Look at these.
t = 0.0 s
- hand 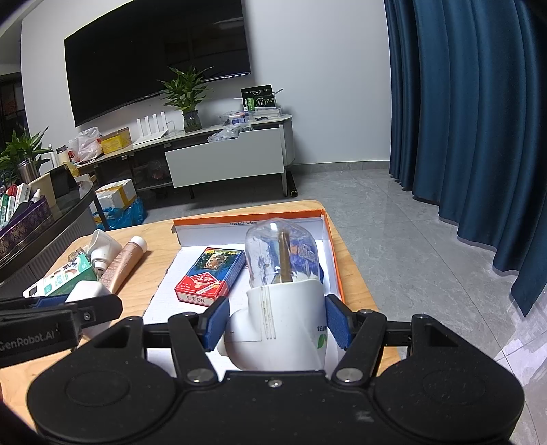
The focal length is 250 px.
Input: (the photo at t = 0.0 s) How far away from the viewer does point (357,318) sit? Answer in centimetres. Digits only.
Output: 9.8
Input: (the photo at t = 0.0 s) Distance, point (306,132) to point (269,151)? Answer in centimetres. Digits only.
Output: 51.9
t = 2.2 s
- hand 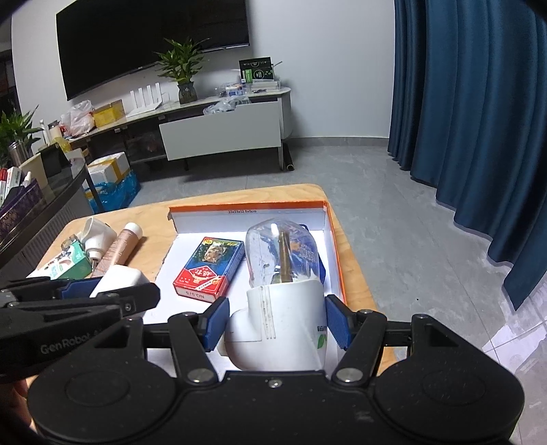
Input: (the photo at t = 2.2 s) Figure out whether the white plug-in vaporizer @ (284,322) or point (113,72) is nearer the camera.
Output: white plug-in vaporizer @ (284,322)
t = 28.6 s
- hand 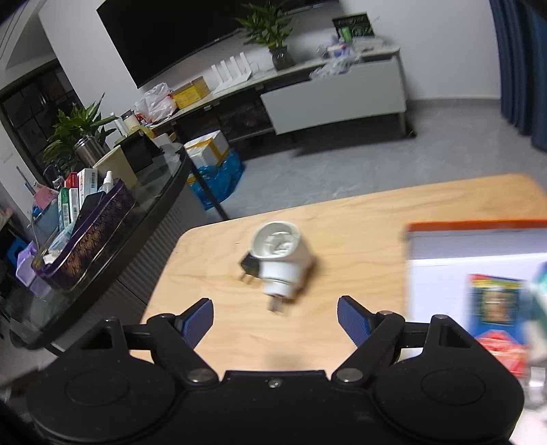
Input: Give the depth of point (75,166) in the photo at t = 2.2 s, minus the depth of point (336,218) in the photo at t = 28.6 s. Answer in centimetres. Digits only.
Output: 32.3
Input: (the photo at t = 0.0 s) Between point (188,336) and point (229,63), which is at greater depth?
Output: point (229,63)
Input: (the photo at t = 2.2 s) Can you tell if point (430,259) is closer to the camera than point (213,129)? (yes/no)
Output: Yes.
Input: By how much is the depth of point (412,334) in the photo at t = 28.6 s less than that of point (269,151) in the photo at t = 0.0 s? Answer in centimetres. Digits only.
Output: 110.0
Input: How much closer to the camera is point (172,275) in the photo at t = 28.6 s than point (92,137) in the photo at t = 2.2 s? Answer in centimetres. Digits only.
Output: 81.9
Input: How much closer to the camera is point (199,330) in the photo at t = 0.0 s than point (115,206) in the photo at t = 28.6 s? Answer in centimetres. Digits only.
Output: 31.5
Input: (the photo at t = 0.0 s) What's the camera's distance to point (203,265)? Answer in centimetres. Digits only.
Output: 31.7
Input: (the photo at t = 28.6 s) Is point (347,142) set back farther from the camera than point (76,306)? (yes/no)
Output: Yes.
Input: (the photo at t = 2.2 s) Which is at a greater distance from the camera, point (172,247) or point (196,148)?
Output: point (196,148)
